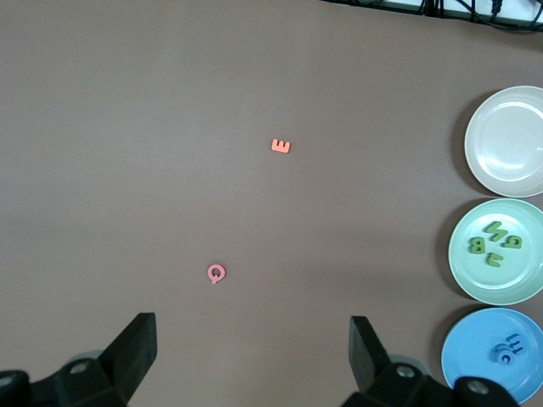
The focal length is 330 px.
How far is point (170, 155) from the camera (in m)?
0.63
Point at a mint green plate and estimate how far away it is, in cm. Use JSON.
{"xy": [496, 241], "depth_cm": 61.3}
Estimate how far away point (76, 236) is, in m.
0.64
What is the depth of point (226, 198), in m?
0.63
